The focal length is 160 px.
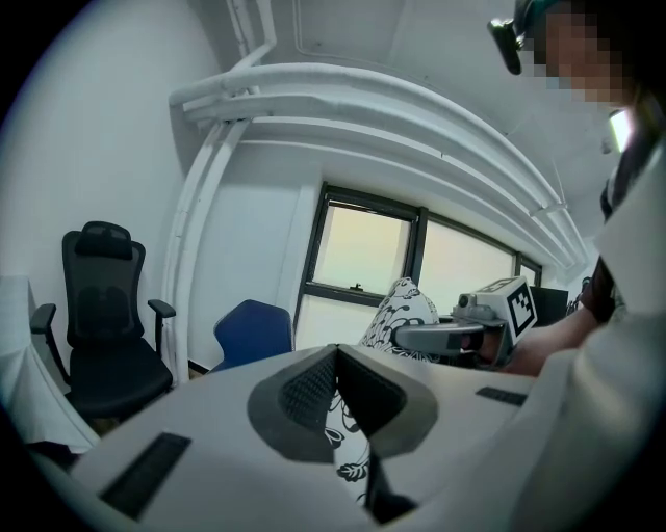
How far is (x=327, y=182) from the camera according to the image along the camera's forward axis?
1.232 m

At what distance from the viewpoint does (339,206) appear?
1282 mm

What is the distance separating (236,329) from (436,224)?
1.801 meters

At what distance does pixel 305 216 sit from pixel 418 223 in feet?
3.192

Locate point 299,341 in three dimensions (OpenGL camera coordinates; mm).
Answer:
(-297, -651, -1260)

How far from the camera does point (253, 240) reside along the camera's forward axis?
96.4cm

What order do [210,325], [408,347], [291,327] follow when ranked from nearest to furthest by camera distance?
[408,347], [291,327], [210,325]

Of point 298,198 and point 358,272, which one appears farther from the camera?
point 358,272

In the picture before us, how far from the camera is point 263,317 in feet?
2.483

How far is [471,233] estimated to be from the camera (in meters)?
1.325

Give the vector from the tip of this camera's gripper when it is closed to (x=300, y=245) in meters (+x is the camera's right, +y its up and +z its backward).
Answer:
(-0.216, 0.180, -0.848)

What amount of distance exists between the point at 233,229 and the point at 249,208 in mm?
180

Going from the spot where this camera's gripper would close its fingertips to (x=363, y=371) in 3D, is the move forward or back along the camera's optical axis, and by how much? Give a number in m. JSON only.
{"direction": "back", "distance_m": 0.035}

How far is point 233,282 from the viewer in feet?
3.124

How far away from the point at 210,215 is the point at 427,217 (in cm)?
177.2

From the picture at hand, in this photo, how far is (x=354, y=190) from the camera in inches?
50.20

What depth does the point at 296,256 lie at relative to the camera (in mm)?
955

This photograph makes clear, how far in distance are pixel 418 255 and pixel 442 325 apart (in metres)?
1.248

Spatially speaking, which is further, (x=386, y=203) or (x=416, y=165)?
(x=386, y=203)

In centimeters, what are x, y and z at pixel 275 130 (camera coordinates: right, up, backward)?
(-44.9, 104.6, -94.3)

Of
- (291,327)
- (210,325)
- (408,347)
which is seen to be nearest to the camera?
(408,347)

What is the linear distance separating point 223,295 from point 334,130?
1395 millimetres

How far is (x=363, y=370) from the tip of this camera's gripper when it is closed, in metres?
0.036

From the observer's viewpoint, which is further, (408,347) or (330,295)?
(330,295)

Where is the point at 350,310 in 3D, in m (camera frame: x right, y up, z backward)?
(0.138, -0.372, -1.285)

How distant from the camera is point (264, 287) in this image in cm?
95.7

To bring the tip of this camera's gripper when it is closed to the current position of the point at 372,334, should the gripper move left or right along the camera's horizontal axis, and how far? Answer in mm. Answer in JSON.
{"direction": "right", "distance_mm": 39}
